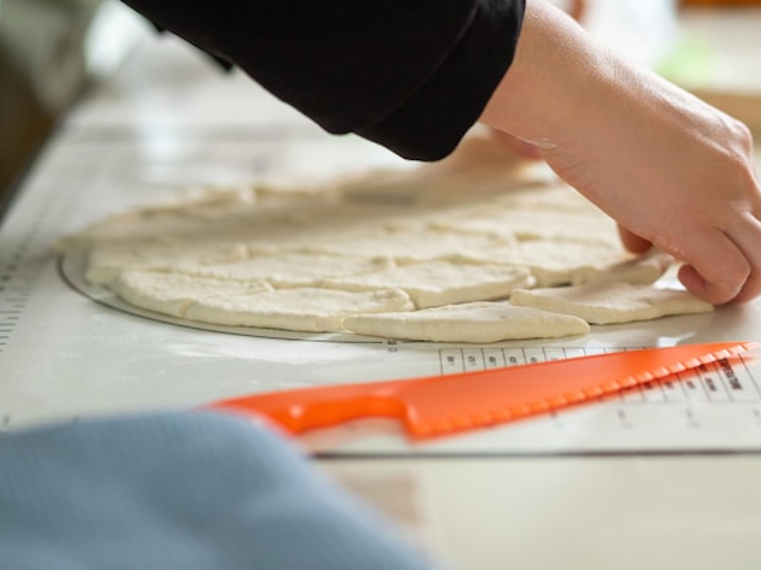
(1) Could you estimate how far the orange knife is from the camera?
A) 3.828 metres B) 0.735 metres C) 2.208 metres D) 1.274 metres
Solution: B)
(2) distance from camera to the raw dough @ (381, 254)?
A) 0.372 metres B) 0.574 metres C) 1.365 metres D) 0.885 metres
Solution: D)
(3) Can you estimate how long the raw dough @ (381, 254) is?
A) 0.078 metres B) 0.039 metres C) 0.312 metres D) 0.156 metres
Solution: C)
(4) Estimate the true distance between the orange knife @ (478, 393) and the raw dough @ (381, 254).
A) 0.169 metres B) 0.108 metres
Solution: A)
